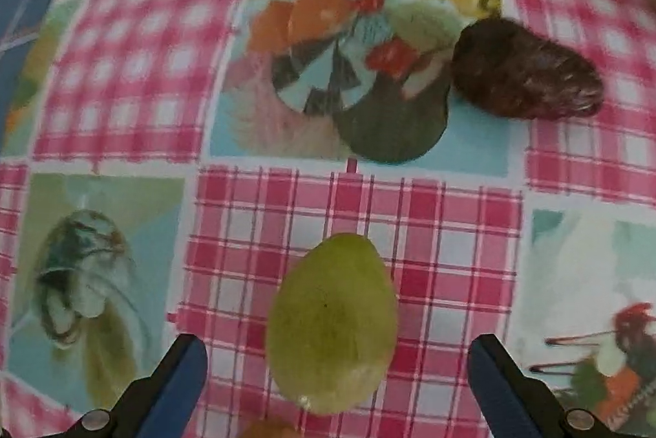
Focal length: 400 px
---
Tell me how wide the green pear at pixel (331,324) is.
4 centimeters.
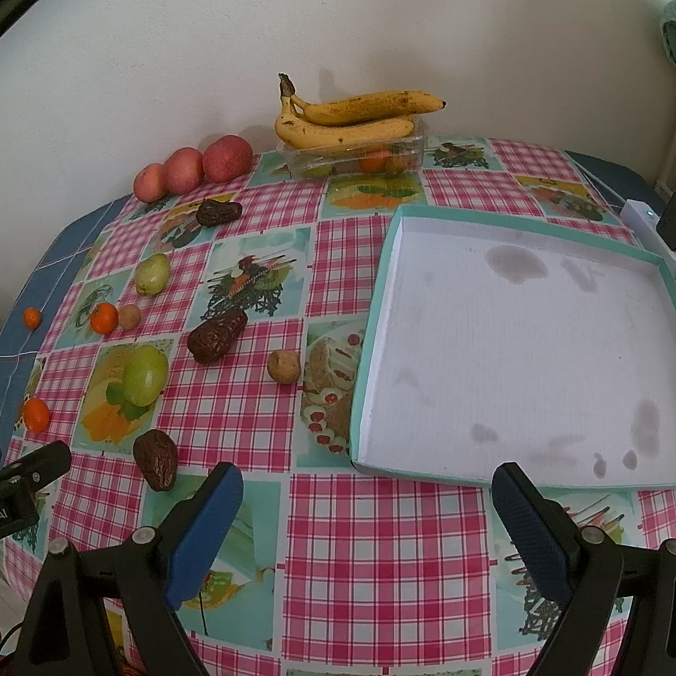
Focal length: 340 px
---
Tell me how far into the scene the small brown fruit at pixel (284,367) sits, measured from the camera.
23 centimeters.
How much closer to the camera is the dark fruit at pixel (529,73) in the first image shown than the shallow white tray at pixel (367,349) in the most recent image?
11 centimeters.
